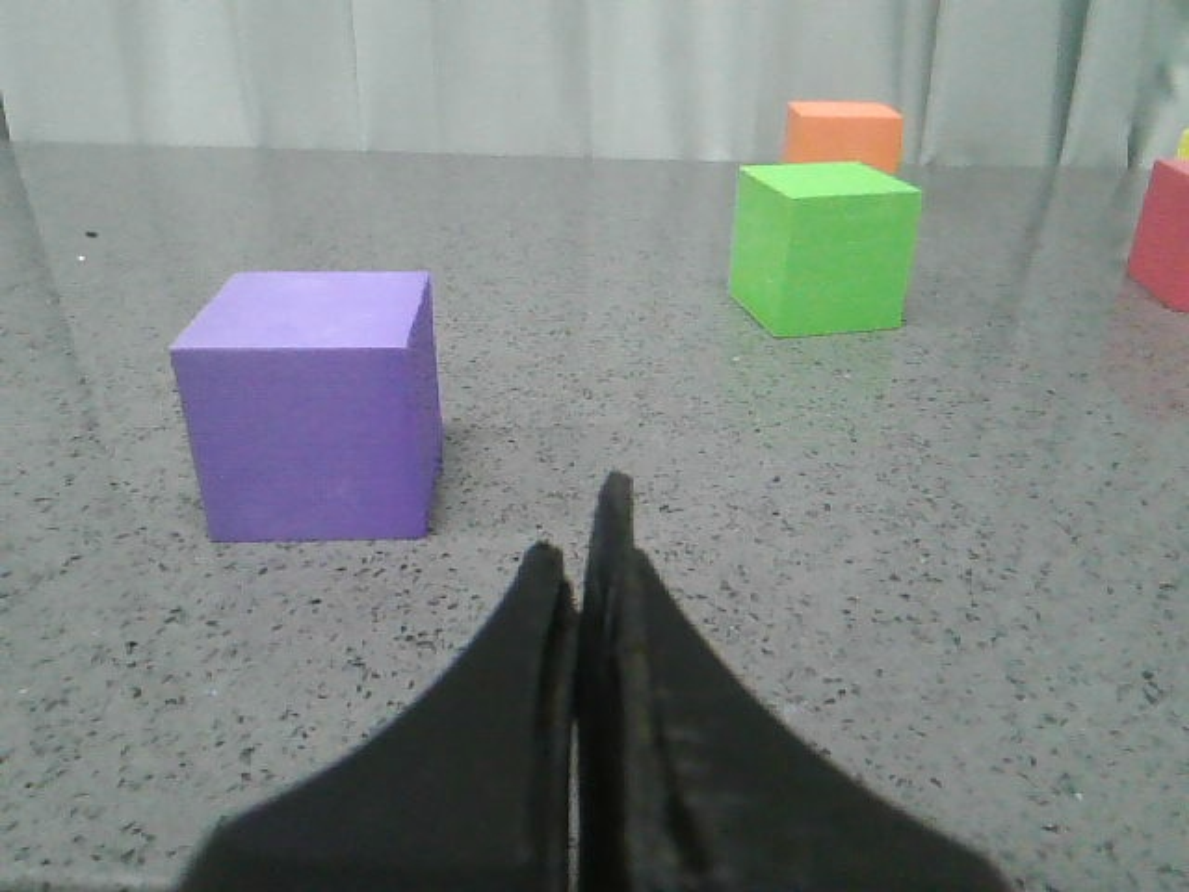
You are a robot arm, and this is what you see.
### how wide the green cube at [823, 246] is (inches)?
Looks like 3.2 inches.

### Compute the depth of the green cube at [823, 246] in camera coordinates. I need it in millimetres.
Its depth is about 384 millimetres.

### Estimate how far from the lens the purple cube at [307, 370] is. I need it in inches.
9.3 inches.

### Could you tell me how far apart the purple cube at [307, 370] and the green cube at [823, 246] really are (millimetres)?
They're about 233 millimetres apart.

